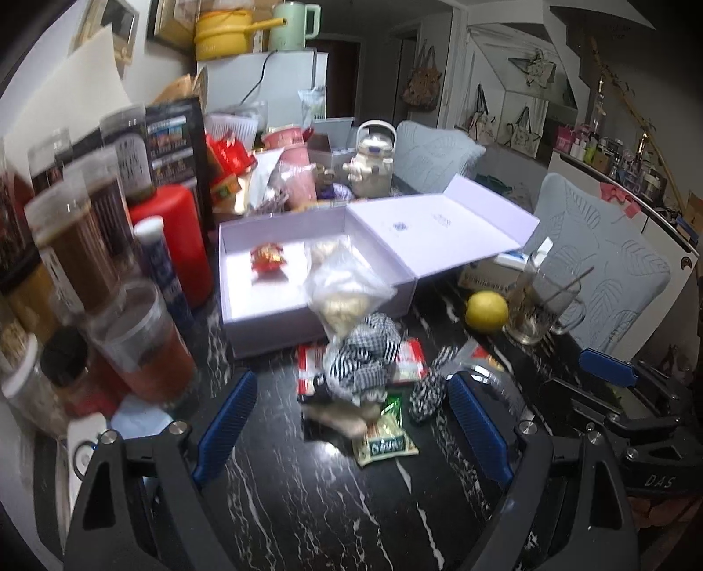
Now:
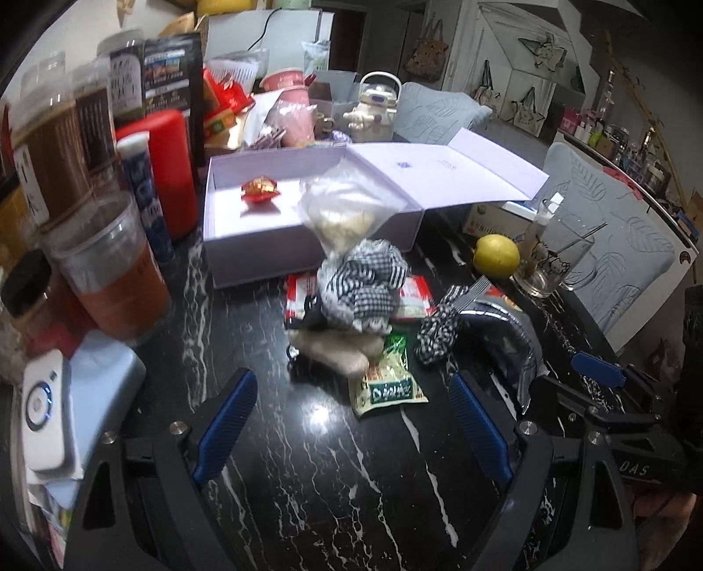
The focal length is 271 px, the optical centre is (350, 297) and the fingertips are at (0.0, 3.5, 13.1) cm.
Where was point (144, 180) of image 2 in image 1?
[163, 263]
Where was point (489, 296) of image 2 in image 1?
[474, 358]
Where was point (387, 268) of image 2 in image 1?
[381, 346]
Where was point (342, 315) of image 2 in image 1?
[343, 395]
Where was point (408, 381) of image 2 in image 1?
[402, 436]
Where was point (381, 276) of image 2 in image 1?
[376, 354]
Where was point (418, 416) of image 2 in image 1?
[410, 464]
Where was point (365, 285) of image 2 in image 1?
[362, 365]
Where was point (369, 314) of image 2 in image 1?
[366, 389]
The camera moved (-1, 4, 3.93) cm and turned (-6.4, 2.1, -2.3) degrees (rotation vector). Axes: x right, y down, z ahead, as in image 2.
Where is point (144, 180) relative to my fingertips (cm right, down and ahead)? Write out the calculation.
Same point in image 1: (163, 263)
Lens distortion: too large to triangulate
Estimated depth ~ 17.7 cm
Right of the camera ~ -18.9 cm
Down from the camera ~ -10.7 cm
Offset = (right, down, depth) - fingertips = (-18.9, -10.7, 17.7) - (0.0, 3.5, 13.1) = (-18.9, -14.2, 4.6) cm
Is that point where the fingertips would close? no
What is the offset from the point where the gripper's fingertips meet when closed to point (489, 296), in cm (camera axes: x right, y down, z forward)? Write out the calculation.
Same point in image 1: (474, 358)
Lens distortion: too large to triangulate
Estimated depth ~ 22.1 cm
Right of the camera ~ 12.6 cm
Down from the camera ~ -0.1 cm
Offset = (right, down, depth) - fingertips = (12.6, -0.1, 22.1) - (0.0, 3.5, 13.1) = (12.6, -3.6, 9.0) cm
Is that point where the fingertips would close? no
